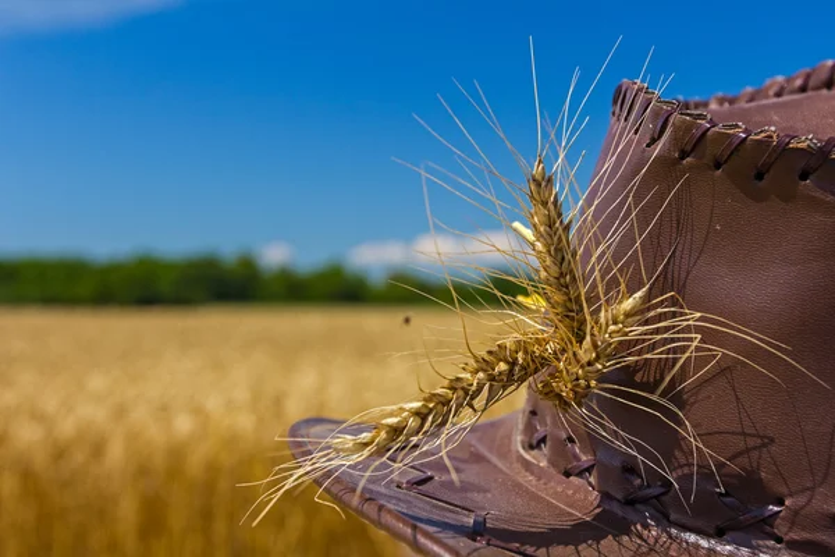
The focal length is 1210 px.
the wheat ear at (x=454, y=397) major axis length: 7 cm
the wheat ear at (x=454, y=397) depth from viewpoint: 38 cm
